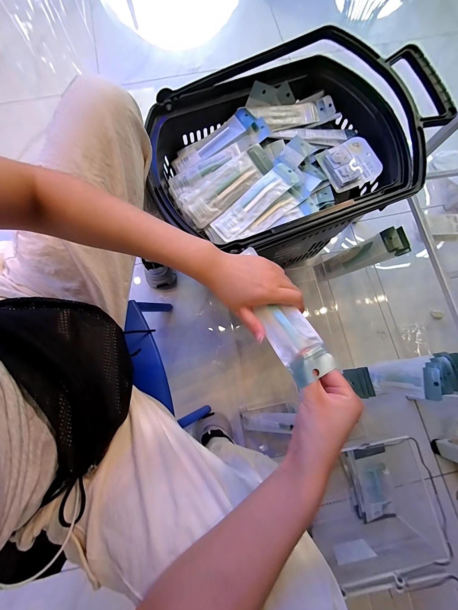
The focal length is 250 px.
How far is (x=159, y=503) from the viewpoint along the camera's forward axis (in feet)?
0.95

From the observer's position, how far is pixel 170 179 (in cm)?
53.8

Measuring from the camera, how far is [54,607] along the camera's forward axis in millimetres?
597

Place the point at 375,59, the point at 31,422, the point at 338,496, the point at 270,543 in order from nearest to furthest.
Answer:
the point at 270,543, the point at 31,422, the point at 375,59, the point at 338,496

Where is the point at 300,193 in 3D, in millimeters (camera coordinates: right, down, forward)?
(142, -222, 496)

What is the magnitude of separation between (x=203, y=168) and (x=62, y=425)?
50.6cm

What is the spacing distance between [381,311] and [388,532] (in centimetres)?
58.1

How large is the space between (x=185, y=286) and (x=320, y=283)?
0.42m

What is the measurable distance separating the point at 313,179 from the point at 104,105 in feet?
1.25

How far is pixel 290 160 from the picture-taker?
51.0 cm

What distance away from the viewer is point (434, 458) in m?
0.68

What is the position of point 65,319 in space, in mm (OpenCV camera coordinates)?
(-200, 18, 307)

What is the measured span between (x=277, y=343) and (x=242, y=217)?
285 mm

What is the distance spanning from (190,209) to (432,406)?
0.80 m

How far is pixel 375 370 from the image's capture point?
0.57m

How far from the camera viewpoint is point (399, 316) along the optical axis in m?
0.76

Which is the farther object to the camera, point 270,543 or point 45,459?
point 45,459

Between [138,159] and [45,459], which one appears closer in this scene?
[45,459]

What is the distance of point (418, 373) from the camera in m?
0.46

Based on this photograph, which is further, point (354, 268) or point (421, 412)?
point (421, 412)

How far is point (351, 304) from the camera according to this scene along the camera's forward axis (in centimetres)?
79.2

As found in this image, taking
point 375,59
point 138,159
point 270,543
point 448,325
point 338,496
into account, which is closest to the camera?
point 270,543

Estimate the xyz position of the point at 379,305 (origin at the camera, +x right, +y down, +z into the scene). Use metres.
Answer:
(0.463, 0.003, 0.772)
